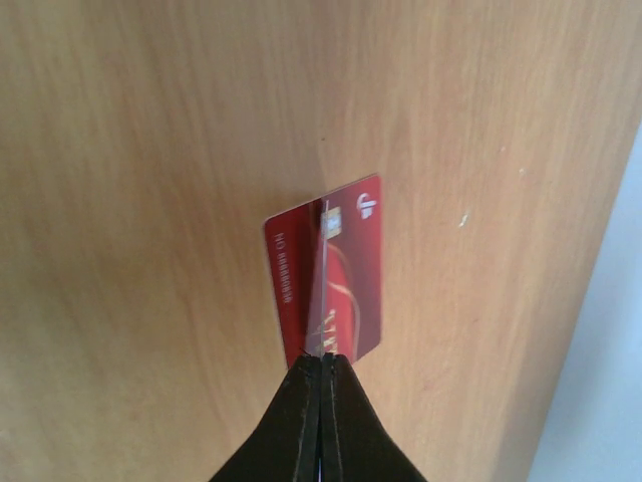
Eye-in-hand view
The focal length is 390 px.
viewer distance to the red plastic card at column 324, row 285: 14.7cm.
viewer distance to pixel column 122, row 278: 9.7cm.
viewer distance to pixel column 361, row 392: 7.2cm.
